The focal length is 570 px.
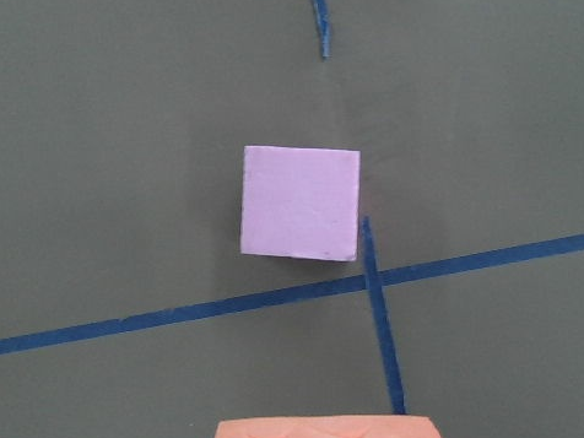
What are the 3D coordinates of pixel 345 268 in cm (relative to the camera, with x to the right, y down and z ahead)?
(3.4, 3.2, 36.6)

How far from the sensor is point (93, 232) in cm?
37.6

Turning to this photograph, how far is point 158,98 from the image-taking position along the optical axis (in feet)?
1.238

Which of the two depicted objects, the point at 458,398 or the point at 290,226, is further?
the point at 458,398

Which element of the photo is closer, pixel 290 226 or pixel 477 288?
pixel 290 226

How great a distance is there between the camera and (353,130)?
1.214ft

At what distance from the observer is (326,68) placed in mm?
372

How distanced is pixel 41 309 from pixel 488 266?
0.293 m

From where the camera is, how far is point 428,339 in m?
0.360

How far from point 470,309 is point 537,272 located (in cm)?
4.8

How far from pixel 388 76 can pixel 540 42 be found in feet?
0.322

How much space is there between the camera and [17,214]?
0.379 meters

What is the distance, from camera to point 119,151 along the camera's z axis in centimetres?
37.7

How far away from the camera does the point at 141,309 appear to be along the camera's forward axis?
0.372 m

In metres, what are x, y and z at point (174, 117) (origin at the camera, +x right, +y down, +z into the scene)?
(-0.077, -0.067, 0.376)

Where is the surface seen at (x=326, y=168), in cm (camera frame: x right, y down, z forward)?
(1.9, -2.7, 31.1)

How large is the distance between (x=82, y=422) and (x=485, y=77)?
1.128 ft

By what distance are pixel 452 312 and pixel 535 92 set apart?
5.87 inches

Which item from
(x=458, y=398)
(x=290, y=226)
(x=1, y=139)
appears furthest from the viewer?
(x=1, y=139)

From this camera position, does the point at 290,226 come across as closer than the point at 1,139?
Yes

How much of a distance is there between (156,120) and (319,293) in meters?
0.156

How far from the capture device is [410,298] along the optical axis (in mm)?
362

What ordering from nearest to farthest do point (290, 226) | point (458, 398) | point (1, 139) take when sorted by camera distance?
1. point (290, 226)
2. point (458, 398)
3. point (1, 139)
